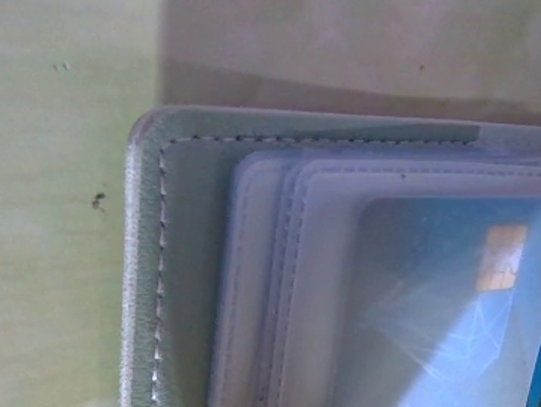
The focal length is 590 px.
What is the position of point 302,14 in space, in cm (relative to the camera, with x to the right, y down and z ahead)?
(0.4, -2.4, 7.9)

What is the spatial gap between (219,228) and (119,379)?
2.5 centimetres

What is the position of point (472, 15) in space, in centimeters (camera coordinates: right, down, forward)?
(3.2, -2.9, 9.3)

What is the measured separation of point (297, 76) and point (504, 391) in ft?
0.225

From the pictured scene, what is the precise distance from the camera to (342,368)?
8.7 cm

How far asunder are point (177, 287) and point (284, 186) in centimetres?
1.9

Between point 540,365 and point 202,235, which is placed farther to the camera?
point 540,365

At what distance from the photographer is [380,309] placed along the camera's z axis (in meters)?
0.087

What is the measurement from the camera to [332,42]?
82 mm

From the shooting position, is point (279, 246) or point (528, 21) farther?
point (528, 21)

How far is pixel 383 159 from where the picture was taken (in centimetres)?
8.1

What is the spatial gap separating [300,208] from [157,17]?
0.028m

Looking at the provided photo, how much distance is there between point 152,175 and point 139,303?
1.6 centimetres

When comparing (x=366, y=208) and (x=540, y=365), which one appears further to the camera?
(x=540, y=365)

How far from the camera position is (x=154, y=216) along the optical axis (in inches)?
2.87

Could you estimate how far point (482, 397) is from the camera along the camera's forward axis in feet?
0.334

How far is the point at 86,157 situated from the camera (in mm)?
70

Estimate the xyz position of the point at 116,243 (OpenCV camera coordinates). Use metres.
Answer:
(-0.019, 0.005, 0.075)

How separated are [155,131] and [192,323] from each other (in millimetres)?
26

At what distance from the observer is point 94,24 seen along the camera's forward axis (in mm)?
67

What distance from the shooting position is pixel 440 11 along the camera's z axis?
9.0 cm
